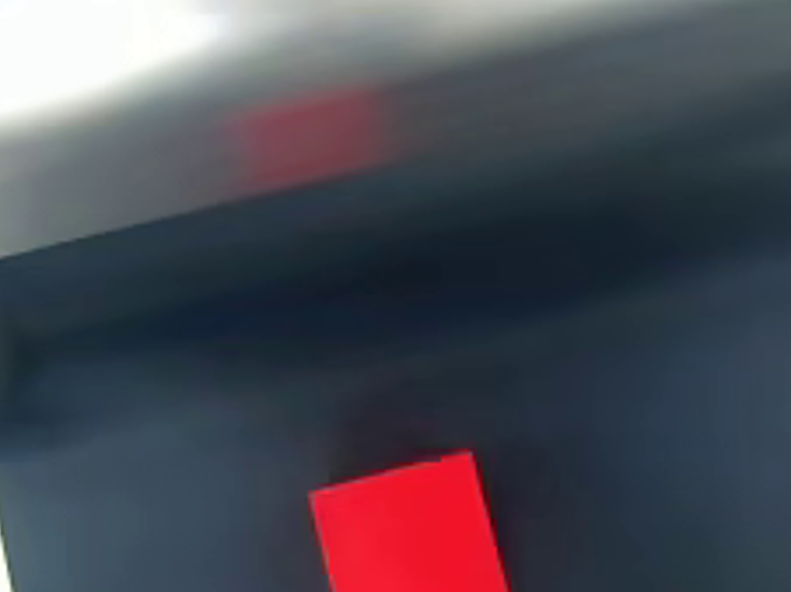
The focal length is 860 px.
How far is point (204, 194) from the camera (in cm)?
12.1
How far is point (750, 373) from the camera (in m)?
0.186
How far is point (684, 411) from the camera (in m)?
0.185
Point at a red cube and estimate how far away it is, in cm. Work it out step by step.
Position in the image: (407, 555)
Edge pixels: (325, 575), (494, 531)
Size in pixels = √((494 − 325)² + (575 − 531)²) = 175 px
True size ≈ 3.1 cm
Depth = focal length × true size ÷ size in pixels = 860 × 3.1 ÷ 175 = 15.2 cm
